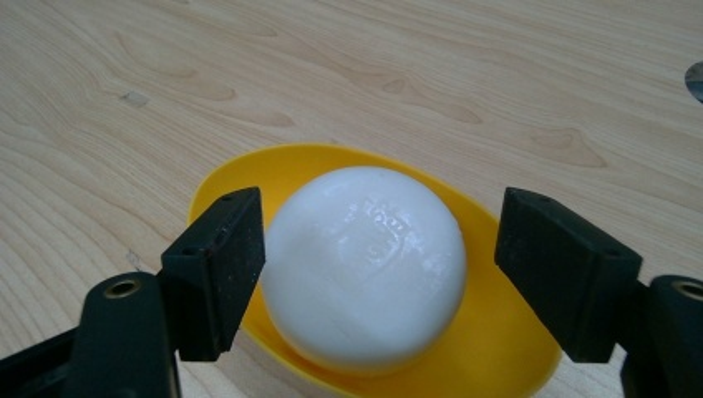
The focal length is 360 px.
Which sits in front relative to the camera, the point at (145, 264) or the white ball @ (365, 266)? The white ball @ (365, 266).
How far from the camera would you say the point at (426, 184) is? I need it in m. 0.13 meters.
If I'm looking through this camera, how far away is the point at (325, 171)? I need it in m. 0.14 meters.
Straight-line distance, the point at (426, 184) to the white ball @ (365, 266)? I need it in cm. 4 centimeters.
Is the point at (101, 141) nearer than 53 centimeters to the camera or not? Yes.
